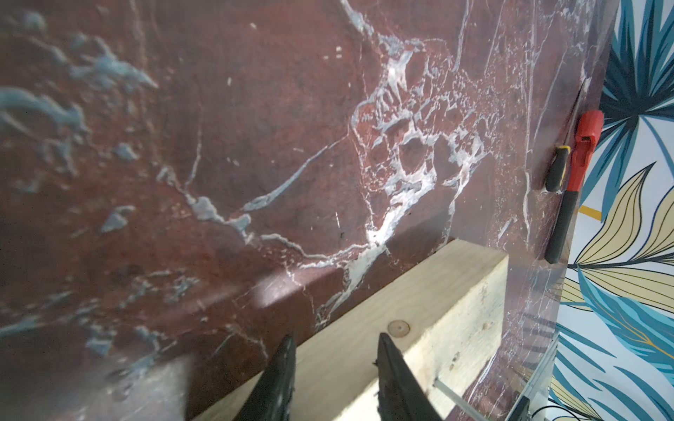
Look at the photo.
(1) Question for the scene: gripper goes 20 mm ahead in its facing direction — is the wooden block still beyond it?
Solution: Yes
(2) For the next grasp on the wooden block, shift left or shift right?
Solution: right
